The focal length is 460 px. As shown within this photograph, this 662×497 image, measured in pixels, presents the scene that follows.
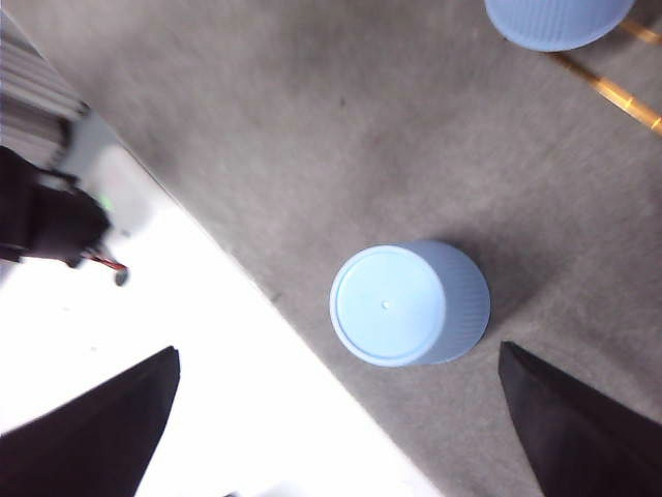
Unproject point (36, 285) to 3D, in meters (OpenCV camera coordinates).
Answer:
(-0.290, 0.037, 0.449)

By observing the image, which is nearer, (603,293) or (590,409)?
(590,409)

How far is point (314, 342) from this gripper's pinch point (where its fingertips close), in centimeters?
22.5

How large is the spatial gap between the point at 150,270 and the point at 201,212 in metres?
0.069

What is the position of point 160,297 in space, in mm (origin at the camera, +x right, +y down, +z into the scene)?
(-151, 43, 397)

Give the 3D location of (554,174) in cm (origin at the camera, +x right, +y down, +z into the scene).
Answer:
(13.7, -4.6, 29.7)

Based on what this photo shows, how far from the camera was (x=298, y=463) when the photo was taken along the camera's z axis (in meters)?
0.339

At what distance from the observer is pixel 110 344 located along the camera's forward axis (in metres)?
0.410

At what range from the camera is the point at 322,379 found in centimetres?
33.9

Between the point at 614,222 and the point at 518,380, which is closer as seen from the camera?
the point at 518,380

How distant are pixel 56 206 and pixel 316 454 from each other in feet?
0.930

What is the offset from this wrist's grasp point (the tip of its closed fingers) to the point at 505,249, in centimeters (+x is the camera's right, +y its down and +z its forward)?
(10.7, -2.8, 18.0)

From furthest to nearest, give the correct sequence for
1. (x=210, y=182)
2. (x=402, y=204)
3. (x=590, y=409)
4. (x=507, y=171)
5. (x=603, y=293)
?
(x=210, y=182) → (x=402, y=204) → (x=507, y=171) → (x=603, y=293) → (x=590, y=409)

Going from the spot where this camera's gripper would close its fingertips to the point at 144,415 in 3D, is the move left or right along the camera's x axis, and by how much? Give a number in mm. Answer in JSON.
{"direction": "left", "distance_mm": 44}

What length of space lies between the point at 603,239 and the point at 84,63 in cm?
48.0

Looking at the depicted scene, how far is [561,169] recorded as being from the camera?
0.973 feet

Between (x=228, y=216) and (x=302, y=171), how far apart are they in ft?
0.243

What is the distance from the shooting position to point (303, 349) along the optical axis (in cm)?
34.7

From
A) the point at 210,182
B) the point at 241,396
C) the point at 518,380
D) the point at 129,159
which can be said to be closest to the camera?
the point at 518,380

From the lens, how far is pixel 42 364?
1.432ft

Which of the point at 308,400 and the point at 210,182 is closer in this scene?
the point at 308,400

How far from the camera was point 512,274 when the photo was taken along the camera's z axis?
11.81 inches

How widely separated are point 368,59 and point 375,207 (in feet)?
0.373

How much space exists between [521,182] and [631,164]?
62 millimetres

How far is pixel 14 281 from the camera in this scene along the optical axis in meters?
0.461

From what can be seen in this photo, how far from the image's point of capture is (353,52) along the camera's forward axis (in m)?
0.357

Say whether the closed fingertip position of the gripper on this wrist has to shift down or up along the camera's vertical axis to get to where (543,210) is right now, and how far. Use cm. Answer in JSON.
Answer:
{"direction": "up", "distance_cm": 5.3}
